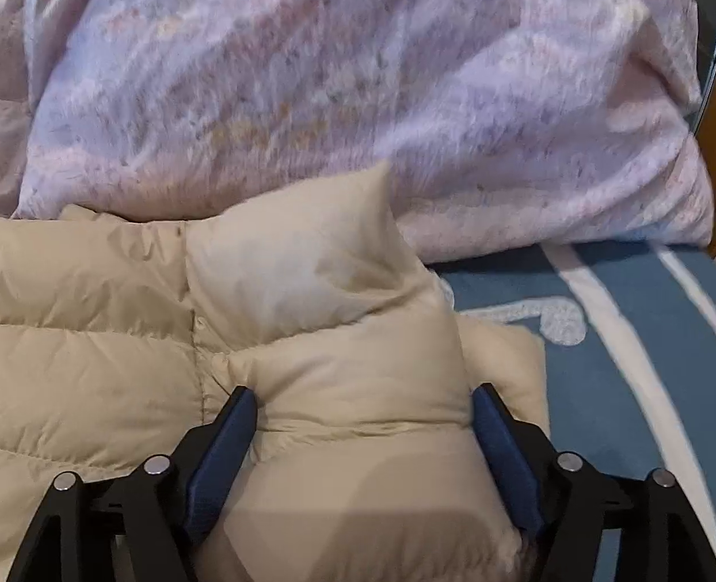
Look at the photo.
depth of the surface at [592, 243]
Close to 8.4 inches.
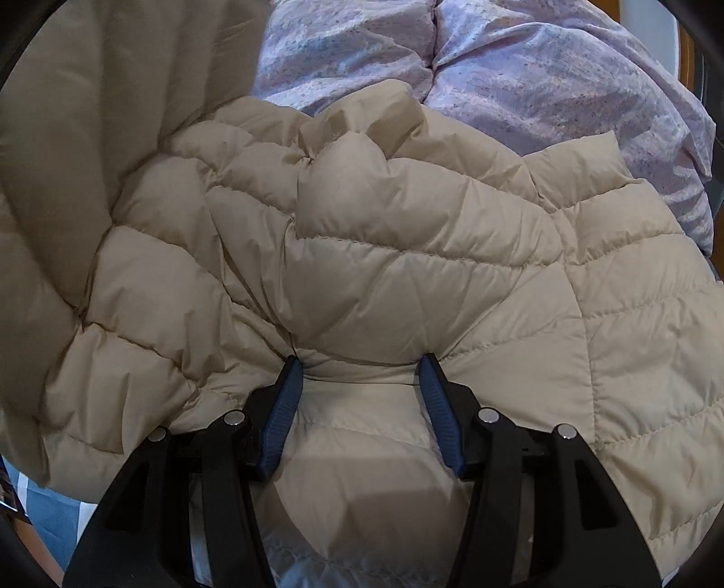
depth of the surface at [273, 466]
Close to 2.6 inches.
